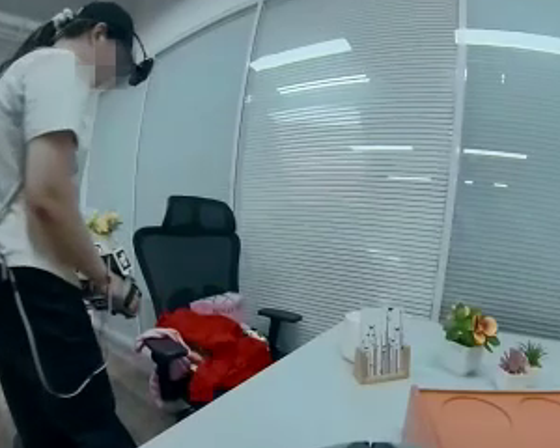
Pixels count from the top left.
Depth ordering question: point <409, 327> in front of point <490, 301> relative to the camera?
yep
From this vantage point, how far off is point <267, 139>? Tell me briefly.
Roughly 1443 mm.
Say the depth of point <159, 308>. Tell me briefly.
Maybe 1162 mm.
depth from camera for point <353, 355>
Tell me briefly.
473 mm from the camera.
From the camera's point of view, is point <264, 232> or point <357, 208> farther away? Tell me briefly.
I'd go with point <264, 232>.
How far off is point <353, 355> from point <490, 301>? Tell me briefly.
Around 705 mm, point to point.
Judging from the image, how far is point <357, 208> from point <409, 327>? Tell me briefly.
About 572 mm.
